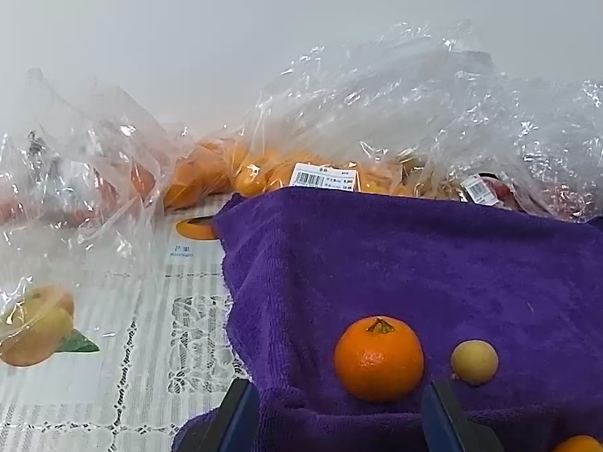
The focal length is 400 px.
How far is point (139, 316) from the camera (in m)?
0.22
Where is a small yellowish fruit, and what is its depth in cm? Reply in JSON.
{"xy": [473, 361], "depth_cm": 20.4}
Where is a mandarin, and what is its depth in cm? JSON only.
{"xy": [378, 359], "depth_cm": 17.7}
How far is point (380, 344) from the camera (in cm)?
18.0
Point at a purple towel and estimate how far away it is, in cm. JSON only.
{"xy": [445, 278], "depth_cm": 29.4}
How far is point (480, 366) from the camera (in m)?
0.20
